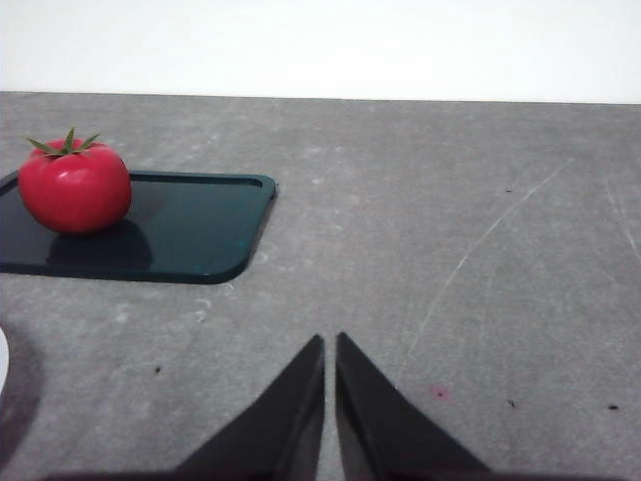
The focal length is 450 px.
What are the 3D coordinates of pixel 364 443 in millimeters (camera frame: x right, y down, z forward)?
(8, 35, 79)

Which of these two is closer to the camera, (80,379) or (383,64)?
(80,379)

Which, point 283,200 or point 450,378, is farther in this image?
point 283,200

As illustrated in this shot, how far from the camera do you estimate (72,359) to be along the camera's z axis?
271 millimetres

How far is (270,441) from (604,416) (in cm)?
23.0

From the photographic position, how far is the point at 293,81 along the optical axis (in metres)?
0.680

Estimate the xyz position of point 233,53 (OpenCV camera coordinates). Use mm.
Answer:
(-127, -272, 667)

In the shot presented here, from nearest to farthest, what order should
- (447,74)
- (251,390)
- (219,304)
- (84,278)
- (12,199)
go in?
(251,390)
(219,304)
(84,278)
(12,199)
(447,74)

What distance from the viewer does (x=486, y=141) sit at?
543 mm

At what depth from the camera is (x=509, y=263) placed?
0.343m

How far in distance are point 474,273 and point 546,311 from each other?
0.177ft

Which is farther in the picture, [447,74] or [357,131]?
[447,74]

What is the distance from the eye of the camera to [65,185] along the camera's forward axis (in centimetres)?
33.5

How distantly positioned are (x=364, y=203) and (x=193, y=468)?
1.207 ft

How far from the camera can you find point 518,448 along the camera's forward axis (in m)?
0.220

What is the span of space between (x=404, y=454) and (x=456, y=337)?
8.86 inches

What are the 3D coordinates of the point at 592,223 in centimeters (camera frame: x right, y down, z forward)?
(23.3, -1.5, 38.8)

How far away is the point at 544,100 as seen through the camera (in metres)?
0.661

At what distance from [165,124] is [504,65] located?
0.472 meters

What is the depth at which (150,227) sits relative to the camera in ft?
1.260

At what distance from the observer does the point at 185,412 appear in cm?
24.0

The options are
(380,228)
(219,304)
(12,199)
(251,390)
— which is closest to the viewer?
(251,390)

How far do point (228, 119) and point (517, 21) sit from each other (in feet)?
1.343
